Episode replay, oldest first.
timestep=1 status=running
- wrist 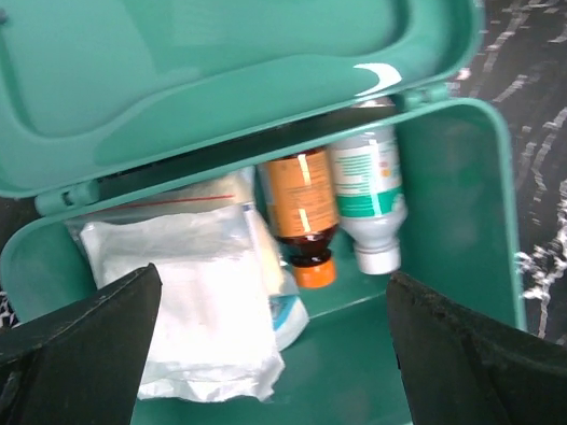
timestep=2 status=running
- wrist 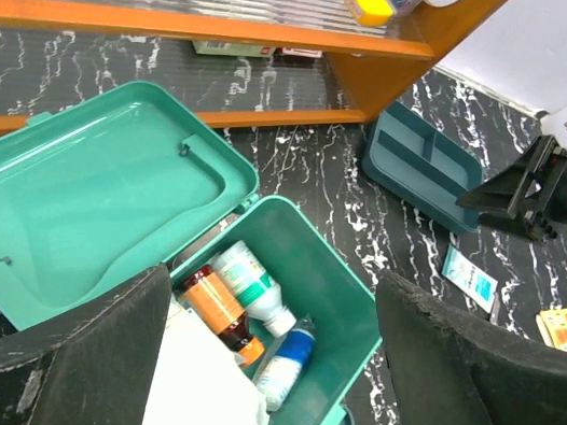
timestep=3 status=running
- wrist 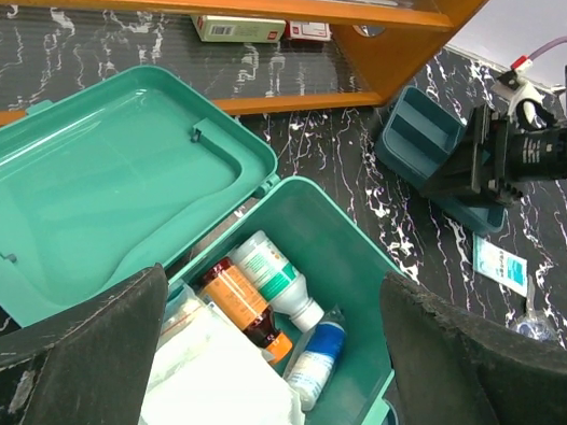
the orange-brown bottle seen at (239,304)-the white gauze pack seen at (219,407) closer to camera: the white gauze pack
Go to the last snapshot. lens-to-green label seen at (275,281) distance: 38 cm
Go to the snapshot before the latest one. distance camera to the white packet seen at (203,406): 30 cm
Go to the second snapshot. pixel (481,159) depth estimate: 78 cm
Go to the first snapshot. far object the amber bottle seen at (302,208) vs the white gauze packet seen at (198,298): the amber bottle
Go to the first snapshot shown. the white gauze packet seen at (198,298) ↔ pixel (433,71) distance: 15 cm
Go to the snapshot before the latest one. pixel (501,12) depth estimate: 75 cm
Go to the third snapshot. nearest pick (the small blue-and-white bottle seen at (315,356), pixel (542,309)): the small blue-and-white bottle seen at (315,356)
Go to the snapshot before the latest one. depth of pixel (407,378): 11 cm
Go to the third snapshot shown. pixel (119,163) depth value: 32 cm
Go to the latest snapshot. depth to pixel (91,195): 30 cm
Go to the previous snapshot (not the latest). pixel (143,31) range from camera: 32 cm
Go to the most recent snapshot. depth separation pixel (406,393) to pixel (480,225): 46 cm
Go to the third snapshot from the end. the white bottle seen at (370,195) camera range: 26 cm
